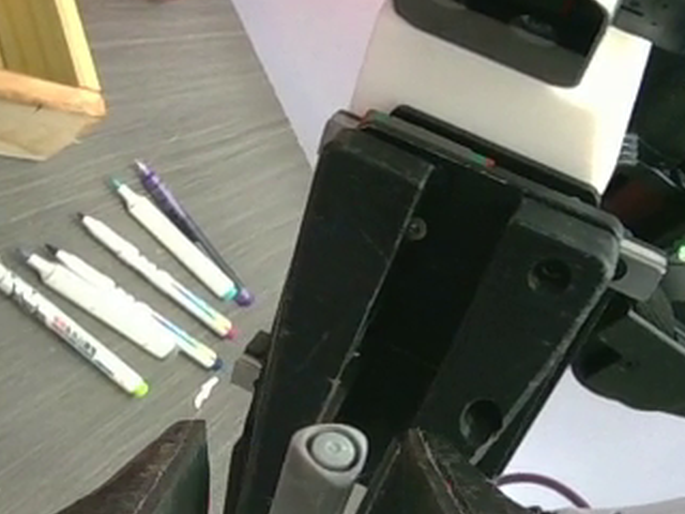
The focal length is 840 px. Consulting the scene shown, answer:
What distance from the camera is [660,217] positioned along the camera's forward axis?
0.863ft

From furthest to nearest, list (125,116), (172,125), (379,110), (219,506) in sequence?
(172,125), (125,116), (219,506), (379,110)

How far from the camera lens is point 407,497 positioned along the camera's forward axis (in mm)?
131

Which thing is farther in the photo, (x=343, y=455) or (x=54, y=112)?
(x=54, y=112)

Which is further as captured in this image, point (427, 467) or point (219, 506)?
point (219, 506)

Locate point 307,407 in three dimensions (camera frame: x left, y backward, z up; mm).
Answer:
(8, -175, -32)

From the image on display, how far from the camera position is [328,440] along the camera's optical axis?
5.23 inches

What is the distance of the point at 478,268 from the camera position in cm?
18.0

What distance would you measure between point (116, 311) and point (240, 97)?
284 millimetres

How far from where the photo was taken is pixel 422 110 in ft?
0.62

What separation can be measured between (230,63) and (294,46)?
9.9 centimetres

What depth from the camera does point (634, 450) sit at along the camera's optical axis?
78.7cm

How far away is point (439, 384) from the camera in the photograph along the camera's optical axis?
0.17 meters

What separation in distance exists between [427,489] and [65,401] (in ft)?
1.10

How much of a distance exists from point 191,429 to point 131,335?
34.0 centimetres

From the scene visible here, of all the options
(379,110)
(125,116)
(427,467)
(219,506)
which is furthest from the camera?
(125,116)

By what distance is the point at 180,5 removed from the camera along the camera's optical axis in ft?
2.17

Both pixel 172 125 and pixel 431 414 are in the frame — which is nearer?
pixel 431 414

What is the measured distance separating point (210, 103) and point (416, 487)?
0.55 metres

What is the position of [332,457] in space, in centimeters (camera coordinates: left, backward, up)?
(0.2, -13.0, -3.2)

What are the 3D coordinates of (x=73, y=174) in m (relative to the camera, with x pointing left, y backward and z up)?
(0.154, -0.483, 0.047)

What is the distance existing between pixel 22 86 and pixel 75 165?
0.322 feet

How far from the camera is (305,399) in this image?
0.577 feet
